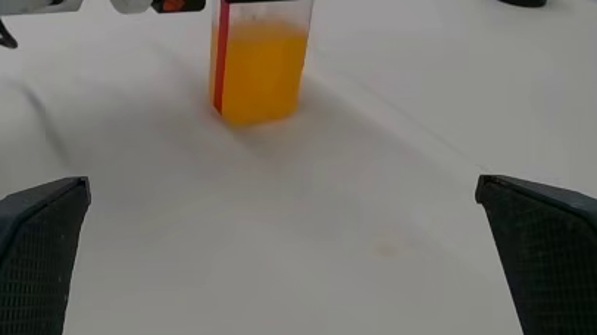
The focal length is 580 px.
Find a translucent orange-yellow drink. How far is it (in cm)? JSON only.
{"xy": [258, 60], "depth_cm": 33.6}
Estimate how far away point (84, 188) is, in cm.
10.0
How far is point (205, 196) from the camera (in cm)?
31.5
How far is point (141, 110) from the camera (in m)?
0.372
